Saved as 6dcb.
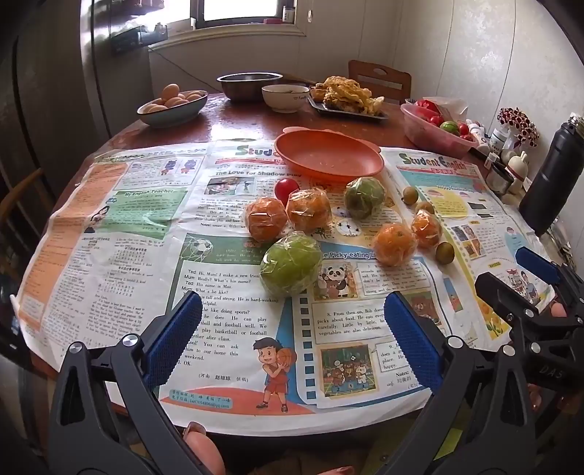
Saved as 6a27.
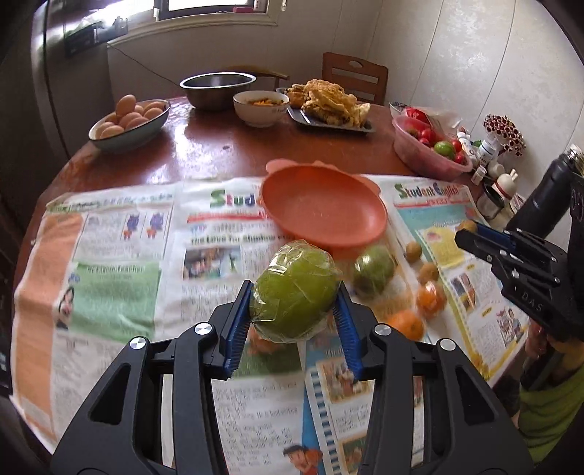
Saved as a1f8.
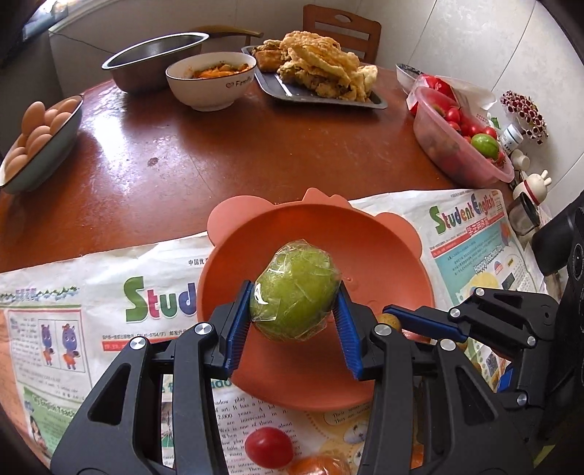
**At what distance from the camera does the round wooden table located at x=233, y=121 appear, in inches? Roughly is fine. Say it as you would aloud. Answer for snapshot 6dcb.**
Seventeen inches.

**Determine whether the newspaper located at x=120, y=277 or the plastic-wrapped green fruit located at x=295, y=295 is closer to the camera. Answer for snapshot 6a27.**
The plastic-wrapped green fruit.

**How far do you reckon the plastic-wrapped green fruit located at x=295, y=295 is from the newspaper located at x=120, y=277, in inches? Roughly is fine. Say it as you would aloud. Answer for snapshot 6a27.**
Eight inches.

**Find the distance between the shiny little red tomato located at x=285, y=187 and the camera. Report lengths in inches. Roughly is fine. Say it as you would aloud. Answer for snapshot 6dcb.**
Nine inches.

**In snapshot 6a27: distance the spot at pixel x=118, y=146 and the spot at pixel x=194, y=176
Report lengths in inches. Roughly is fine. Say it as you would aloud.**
Seven inches.

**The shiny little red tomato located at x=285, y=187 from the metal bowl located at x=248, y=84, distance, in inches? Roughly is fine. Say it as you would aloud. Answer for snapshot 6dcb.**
Sixteen inches.

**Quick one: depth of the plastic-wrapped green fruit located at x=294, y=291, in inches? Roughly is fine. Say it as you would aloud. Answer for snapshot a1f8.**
Four inches.

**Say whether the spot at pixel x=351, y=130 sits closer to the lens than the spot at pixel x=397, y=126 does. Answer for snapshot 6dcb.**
Yes.

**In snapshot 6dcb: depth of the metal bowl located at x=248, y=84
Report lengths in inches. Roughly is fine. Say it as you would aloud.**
Nineteen inches.

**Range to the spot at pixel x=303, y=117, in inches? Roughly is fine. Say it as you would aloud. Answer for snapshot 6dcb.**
Eighteen inches.

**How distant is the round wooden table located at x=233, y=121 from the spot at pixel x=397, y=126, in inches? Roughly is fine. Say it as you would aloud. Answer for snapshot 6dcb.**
Sixteen inches.

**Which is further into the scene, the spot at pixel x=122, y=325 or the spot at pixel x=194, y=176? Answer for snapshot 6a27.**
The spot at pixel x=194, y=176.

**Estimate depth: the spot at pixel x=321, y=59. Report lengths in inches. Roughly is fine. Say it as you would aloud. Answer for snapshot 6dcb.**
Forty-one inches.

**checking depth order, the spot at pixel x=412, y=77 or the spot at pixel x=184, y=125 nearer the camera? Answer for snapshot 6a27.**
The spot at pixel x=184, y=125.

